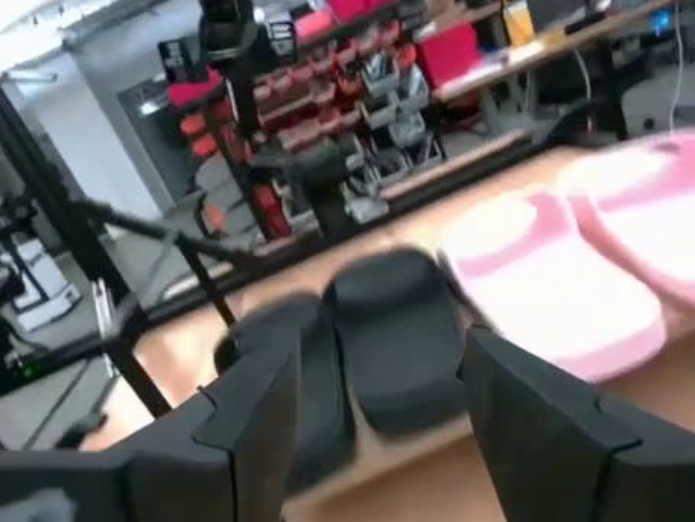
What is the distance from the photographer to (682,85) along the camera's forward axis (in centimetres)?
301.9

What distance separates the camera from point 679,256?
318 millimetres

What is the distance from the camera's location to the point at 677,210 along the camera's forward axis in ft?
1.156

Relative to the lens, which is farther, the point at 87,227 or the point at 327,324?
the point at 87,227

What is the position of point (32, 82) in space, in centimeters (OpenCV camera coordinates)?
(-256.1, -144.5, 387.6)

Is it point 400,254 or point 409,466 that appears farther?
point 400,254

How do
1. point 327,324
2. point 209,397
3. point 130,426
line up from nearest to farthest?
point 209,397, point 327,324, point 130,426

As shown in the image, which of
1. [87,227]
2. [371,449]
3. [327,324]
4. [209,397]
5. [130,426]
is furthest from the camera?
[87,227]

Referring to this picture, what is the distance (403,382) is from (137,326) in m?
0.603

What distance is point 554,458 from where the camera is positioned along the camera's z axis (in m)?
0.070

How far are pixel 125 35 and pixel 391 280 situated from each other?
4437mm

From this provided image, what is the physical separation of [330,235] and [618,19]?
227.0 centimetres

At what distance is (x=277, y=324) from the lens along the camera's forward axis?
1.268ft

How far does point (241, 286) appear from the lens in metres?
0.766

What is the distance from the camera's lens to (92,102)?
4.039 metres

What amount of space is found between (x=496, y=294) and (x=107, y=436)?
0.436m

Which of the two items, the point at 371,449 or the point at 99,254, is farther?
the point at 99,254

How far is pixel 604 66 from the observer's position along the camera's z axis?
2.715m

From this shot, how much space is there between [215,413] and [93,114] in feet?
15.387

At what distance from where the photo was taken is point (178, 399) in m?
0.531

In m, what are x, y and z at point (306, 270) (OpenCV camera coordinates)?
(-0.062, 0.014, 0.726)

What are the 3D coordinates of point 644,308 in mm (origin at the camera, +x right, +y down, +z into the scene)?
(168, 27, 282)

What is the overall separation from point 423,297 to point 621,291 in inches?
5.22
